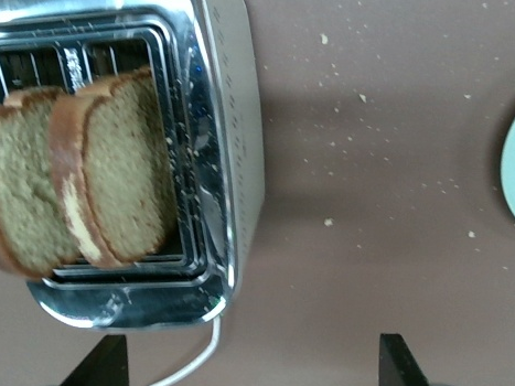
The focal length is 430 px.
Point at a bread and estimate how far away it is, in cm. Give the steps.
Position in the image: (14, 220)
Opposite edges: (4, 103), (22, 275)
Size in the image = √((22 − 4)² + (275 − 103)²) = 173 px
Physical size ≈ 9.4 cm
Depth = focal length × physical size / size in the image = 430 × 9.4 / 173 = 23.4 cm
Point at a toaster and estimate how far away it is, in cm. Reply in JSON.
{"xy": [65, 8], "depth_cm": 22.3}
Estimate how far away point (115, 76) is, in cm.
24.0
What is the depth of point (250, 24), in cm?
39.2
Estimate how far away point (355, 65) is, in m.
0.40
